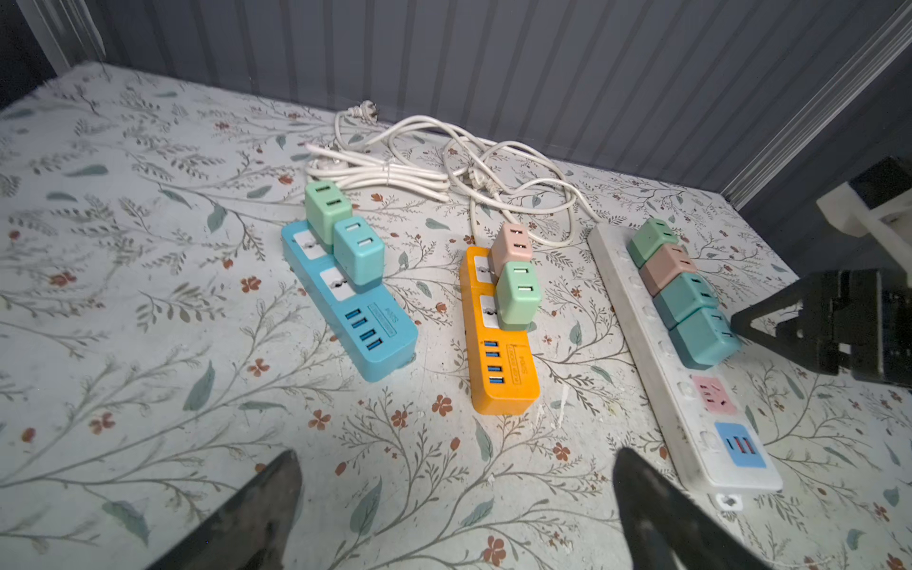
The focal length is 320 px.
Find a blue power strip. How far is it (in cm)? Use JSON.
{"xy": [375, 329], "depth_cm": 25.7}
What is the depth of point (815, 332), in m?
0.225
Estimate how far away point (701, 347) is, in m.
0.304
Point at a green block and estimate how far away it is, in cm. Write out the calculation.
Pixel: (327, 206)
Opposite edges: (309, 223), (343, 194)
Apparent size = sqrt((343 - 309)**2 + (223 - 194)**2) = 45 px
True size ~ 3.9 cm
Distance = focal length * true size / apparent size = 320 * 3.9 / 45 = 27.7 cm
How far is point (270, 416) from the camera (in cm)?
22.8
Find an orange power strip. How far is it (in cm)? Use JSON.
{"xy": [501, 366], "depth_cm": 26.6}
